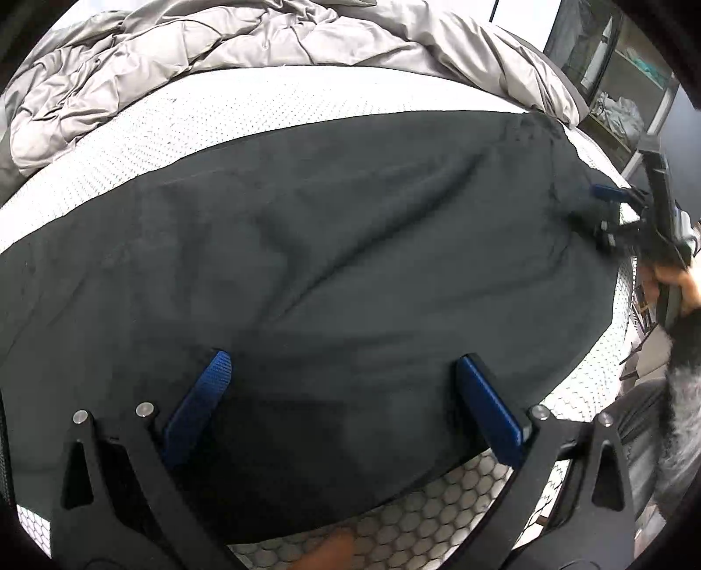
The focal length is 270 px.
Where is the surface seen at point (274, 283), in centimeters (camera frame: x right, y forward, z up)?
(-3.5, 13.1, -0.2)

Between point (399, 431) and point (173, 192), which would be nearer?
point (399, 431)

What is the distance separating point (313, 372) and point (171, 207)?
13.2 centimetres

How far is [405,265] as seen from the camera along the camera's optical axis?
144 millimetres

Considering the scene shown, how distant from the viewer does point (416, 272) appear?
14.4cm

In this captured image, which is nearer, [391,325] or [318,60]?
[391,325]

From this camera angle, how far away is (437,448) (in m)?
0.102

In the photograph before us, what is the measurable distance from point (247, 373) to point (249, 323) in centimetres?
2.4

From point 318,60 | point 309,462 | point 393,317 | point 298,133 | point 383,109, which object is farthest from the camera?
point 318,60

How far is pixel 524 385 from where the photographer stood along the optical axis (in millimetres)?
115

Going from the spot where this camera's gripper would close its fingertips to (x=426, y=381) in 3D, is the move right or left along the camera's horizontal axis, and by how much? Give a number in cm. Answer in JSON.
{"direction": "right", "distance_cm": 3.9}

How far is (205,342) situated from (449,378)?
0.384 feet

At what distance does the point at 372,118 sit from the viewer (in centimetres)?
20.5

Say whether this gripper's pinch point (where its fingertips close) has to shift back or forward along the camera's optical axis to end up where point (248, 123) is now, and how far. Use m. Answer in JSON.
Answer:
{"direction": "forward", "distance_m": 0.089}

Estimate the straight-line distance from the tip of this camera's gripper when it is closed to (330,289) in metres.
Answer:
0.031

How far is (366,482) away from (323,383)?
5.2 cm

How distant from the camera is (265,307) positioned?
0.126m

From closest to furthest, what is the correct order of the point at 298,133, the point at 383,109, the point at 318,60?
the point at 298,133, the point at 383,109, the point at 318,60

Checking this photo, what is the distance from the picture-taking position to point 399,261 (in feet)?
0.475

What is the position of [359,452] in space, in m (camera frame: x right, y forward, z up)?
(0.006, 0.103, -0.077)

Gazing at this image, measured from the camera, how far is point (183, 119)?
0.229m

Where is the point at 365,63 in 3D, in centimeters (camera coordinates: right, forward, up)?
(4.2, 41.8, 44.0)

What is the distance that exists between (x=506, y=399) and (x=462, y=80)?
0.709 meters

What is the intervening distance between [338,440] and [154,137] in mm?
318

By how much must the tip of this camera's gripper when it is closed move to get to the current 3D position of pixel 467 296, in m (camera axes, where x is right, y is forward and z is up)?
(0.069, 0.010, 0.025)

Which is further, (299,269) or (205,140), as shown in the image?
(205,140)

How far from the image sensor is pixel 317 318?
128mm
